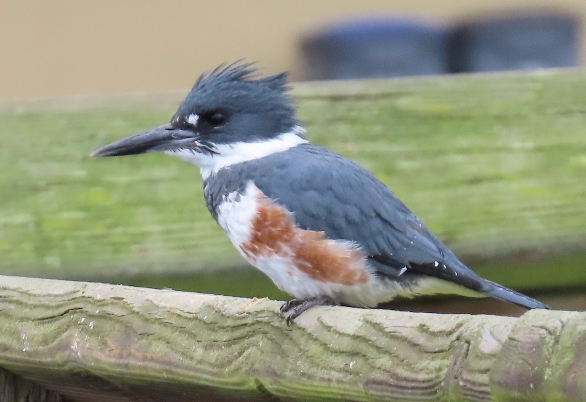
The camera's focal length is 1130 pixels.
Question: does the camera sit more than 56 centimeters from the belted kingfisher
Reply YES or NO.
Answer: YES

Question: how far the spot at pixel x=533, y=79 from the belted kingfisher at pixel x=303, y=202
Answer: around 16.1 centimeters

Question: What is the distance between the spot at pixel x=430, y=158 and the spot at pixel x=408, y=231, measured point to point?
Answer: around 6.3 centimeters

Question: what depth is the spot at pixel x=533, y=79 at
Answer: around 68.0 centimeters

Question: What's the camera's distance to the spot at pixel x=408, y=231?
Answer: around 71.0 centimeters

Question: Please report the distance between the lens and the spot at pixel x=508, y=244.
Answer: around 64.6 centimeters

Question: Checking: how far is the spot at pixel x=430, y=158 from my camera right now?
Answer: around 66.6 centimeters

